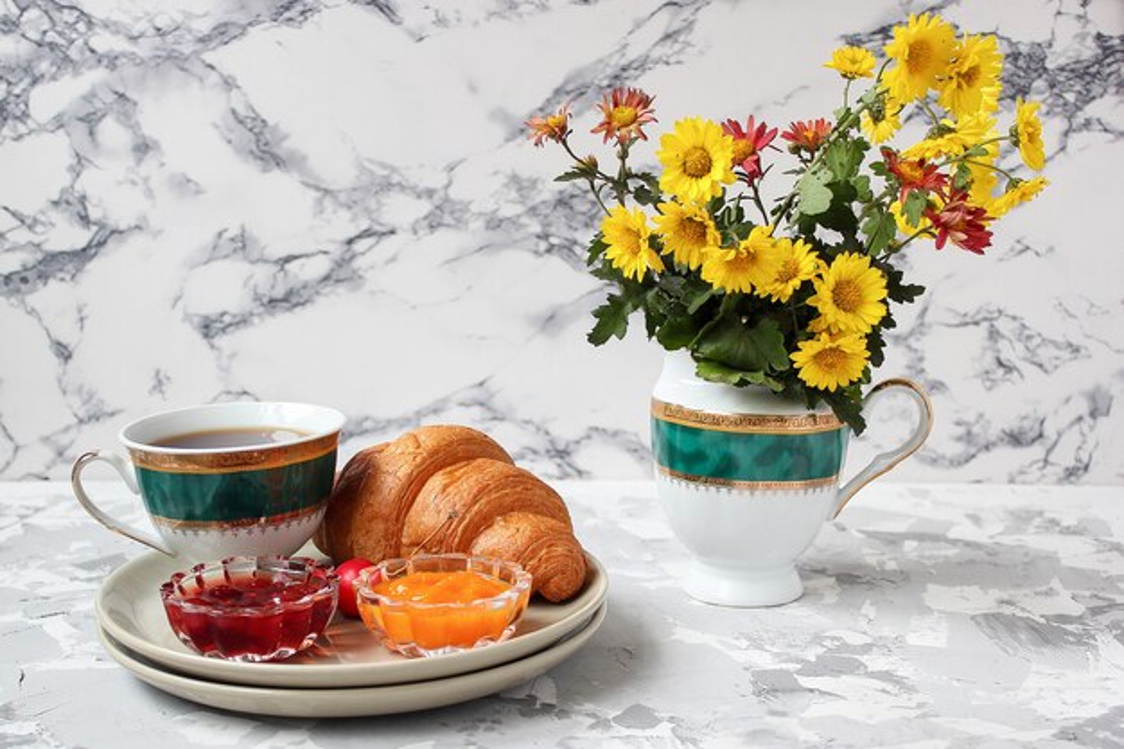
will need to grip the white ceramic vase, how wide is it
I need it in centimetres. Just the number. 12.8
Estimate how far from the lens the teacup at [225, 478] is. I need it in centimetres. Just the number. 85.8
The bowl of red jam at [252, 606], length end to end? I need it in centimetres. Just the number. 6.9
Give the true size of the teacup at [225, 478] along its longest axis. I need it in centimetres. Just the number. 11.4
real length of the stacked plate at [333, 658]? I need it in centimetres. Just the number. 18.8
